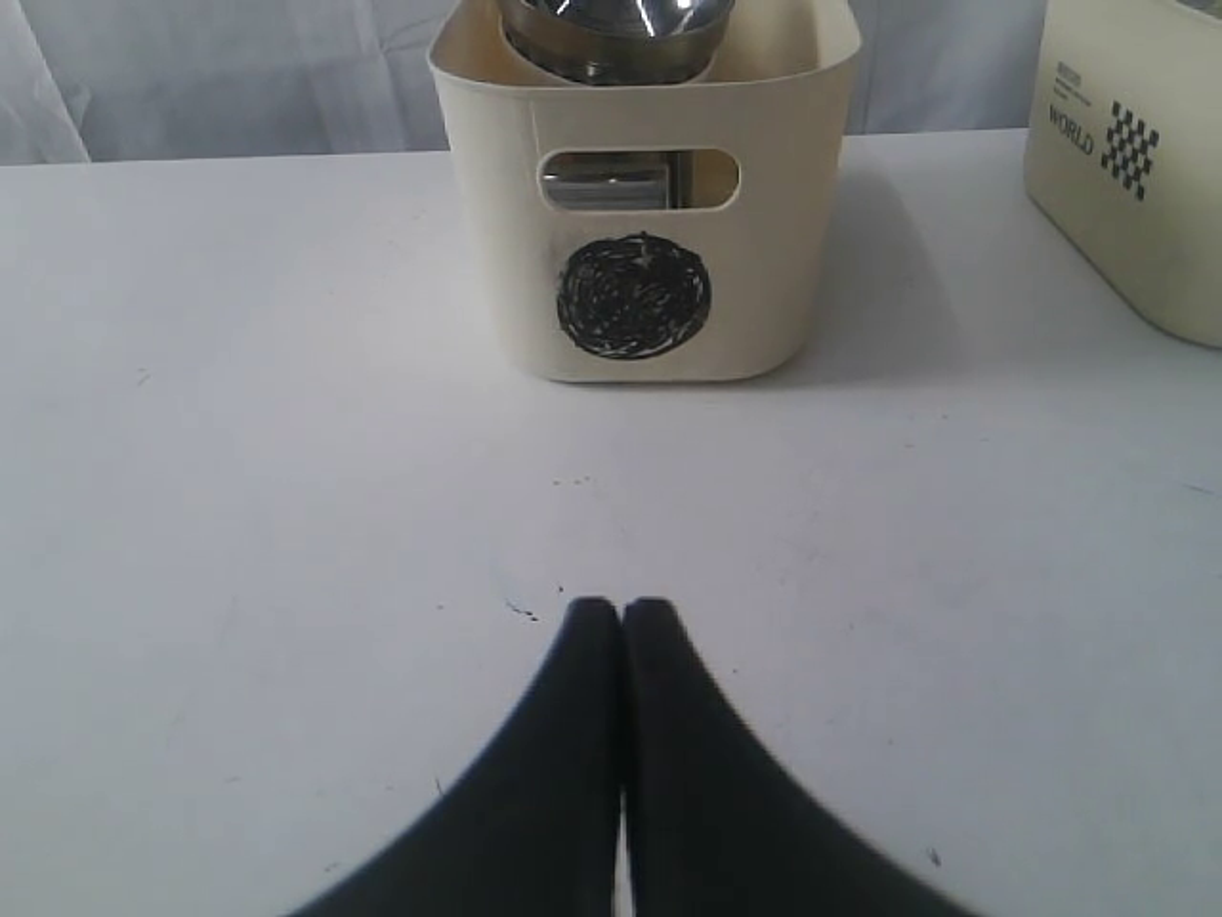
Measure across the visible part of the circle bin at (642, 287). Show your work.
True span ≈ 15.7 cm
Opposite edges: (461, 191), (833, 191)
Span in pixels = 833 - 461 = 372 px
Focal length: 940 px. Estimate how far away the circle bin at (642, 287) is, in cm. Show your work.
Depth = focal length · true span / span in pixels = 940 · 15.7 / 372 = 39.7 cm
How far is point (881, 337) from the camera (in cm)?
47.1
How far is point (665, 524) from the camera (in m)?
0.364
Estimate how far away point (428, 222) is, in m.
0.604
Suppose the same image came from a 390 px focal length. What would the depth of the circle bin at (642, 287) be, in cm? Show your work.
Depth = focal length · true span / span in pixels = 390 · 15.7 / 372 = 16.5 cm
